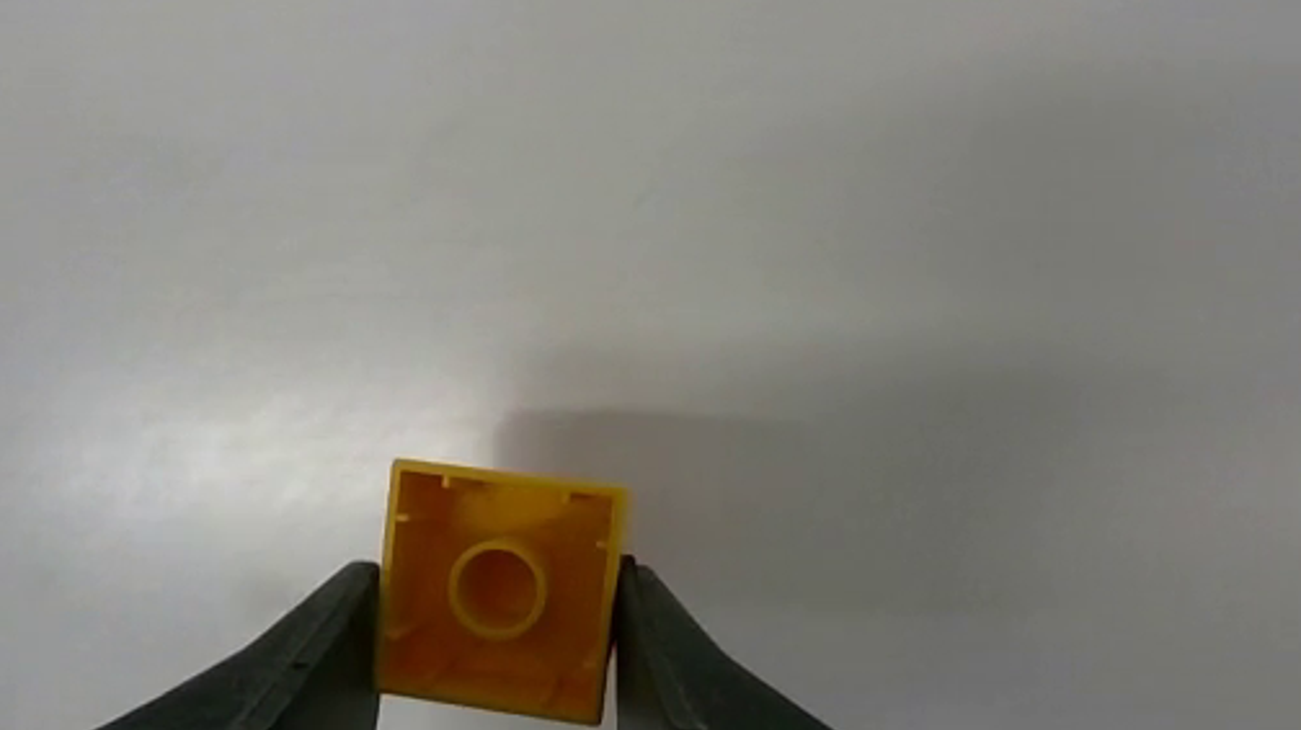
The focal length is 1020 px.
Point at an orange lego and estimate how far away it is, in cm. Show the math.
Location: (499, 558)
Opposite edges: (482, 708), (511, 475)
Size in the image = √((511 - 482)² + (708 - 475)²) = 235 px
True size ≈ 3.2 cm
Depth = focal length · true size / size in the image = 1020 · 3.2 / 235 = 13.9 cm
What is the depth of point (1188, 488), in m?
0.167
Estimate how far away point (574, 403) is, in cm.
17.8
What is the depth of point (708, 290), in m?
0.173
